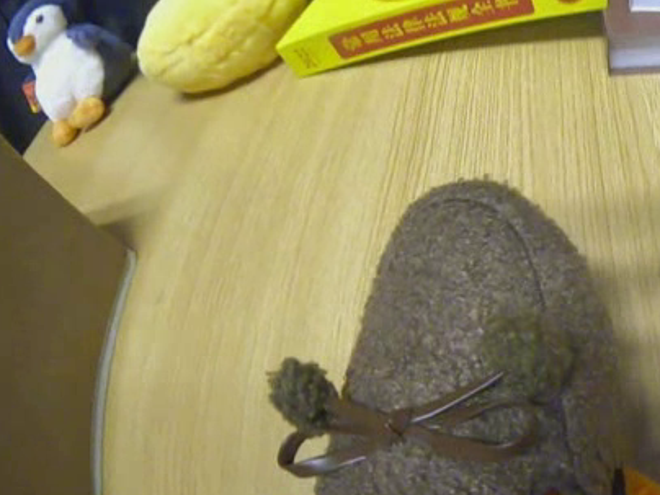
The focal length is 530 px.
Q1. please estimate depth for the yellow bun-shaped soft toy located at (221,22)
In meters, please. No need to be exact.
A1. 0.43 meters.

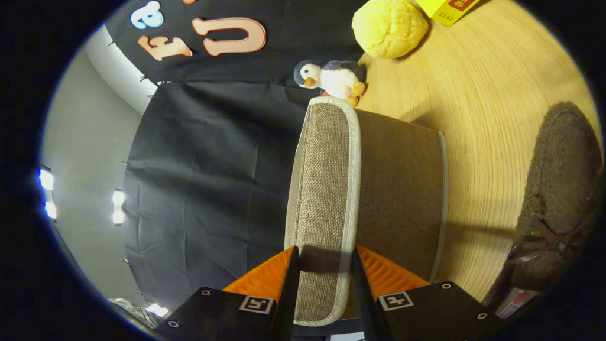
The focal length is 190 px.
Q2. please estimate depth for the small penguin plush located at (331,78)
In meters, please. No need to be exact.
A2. 0.48 meters.

